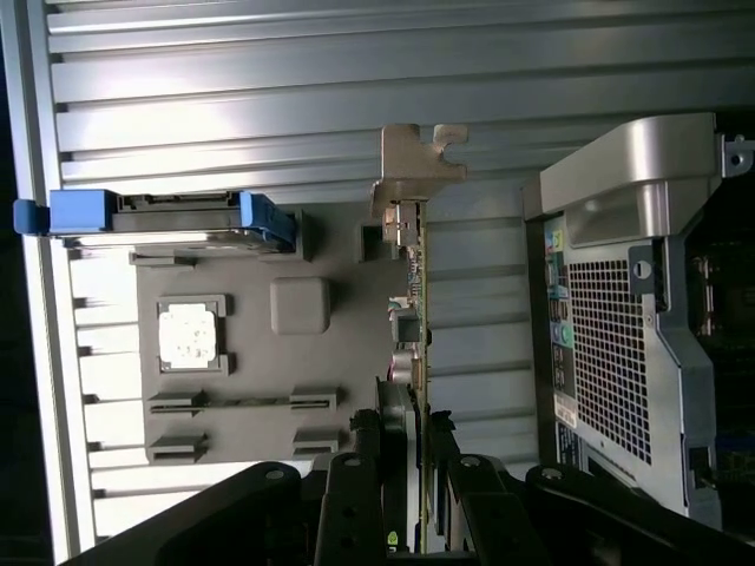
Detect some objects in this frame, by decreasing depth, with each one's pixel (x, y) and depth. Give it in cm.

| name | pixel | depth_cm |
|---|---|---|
| silver CPU chip | [188, 333] | 35.9 |
| silver desktop computer case | [637, 244] | 24.0 |

